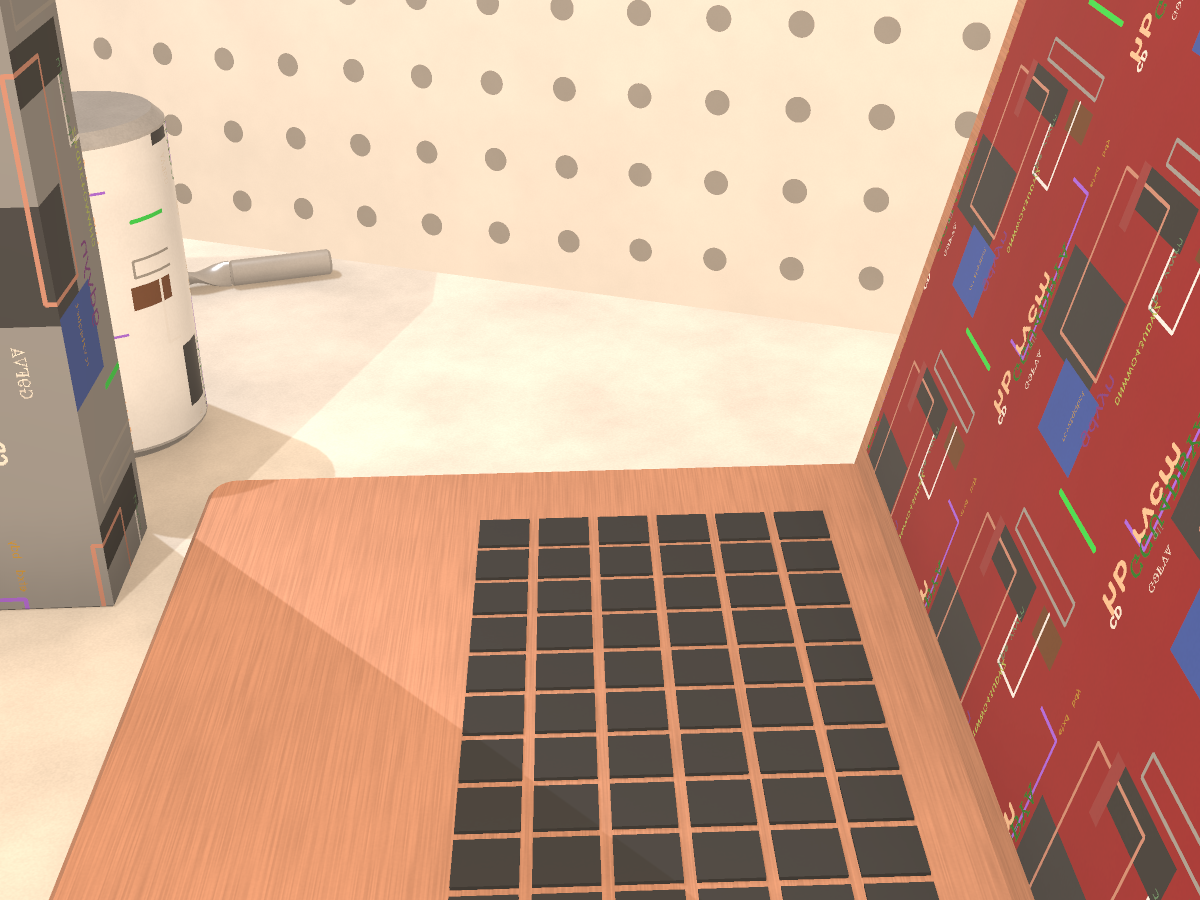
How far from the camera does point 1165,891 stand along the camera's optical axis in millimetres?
295

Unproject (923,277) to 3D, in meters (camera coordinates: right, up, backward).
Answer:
(0.104, 0.056, -0.513)

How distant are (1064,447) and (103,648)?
283 millimetres

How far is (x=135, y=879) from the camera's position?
0.370 meters

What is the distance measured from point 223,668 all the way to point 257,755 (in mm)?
42

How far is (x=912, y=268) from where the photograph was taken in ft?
3.098

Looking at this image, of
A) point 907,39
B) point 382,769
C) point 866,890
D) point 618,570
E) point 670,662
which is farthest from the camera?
point 907,39

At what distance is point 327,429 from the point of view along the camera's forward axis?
0.602 metres

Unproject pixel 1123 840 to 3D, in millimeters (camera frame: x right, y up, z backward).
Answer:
(104, -77, -314)

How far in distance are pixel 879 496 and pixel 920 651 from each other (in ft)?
0.258

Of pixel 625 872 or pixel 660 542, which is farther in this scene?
pixel 660 542

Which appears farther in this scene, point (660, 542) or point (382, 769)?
point (660, 542)

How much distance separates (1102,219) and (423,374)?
32.6cm

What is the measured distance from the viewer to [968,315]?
0.462m

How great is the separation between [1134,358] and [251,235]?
0.859 meters

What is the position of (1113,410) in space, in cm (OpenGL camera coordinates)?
(11.5, 0.9, -35.6)

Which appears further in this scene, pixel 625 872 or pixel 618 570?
pixel 618 570

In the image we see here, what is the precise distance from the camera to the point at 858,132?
3.019 feet

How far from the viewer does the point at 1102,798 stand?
326 mm

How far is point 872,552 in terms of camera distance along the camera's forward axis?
493 mm

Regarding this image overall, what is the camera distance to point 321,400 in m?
0.625

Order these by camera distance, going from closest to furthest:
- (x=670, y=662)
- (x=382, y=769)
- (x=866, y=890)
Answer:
1. (x=866, y=890)
2. (x=382, y=769)
3. (x=670, y=662)

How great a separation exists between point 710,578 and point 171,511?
0.639 feet
